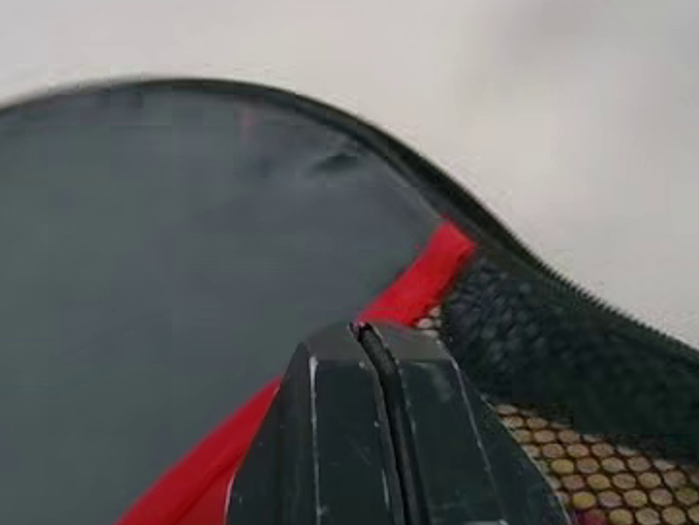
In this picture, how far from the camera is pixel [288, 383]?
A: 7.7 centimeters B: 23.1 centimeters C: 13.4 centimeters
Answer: A
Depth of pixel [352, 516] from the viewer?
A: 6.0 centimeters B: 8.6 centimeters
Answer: A
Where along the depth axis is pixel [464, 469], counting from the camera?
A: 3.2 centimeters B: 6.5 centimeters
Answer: B
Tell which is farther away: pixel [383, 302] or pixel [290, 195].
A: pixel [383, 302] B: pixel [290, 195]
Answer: B
